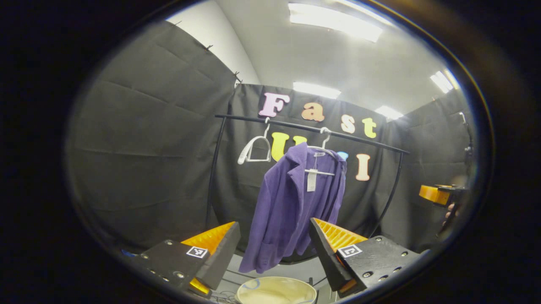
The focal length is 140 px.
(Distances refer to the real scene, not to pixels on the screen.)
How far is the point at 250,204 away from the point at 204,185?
1.526ft

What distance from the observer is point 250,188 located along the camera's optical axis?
117.5 cm

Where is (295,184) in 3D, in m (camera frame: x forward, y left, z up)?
(0.357, -0.067, -0.095)

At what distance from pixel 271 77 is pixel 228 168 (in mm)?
3107

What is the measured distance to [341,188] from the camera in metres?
0.519

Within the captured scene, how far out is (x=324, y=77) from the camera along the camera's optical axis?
8.176ft

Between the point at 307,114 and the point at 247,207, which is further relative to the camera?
the point at 307,114

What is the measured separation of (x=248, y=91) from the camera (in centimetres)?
140.6

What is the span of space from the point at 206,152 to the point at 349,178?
1380 millimetres

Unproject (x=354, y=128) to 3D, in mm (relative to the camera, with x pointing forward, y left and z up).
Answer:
(1253, -919, 317)

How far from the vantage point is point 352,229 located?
3.441 ft

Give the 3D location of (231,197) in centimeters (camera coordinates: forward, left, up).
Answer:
(115.8, 36.5, -45.9)

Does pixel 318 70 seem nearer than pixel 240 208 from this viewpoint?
No

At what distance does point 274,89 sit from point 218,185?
4.349 feet

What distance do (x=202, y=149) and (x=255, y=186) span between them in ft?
1.980

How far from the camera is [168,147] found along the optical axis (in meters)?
0.721

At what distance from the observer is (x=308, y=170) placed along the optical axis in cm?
48.2

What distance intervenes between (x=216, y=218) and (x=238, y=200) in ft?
1.093

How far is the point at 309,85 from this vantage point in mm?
2930

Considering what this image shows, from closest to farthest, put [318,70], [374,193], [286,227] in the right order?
[286,227] → [374,193] → [318,70]

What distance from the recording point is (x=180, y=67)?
62.1cm

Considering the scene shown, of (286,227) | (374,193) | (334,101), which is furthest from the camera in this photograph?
(334,101)

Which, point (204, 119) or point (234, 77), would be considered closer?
point (204, 119)
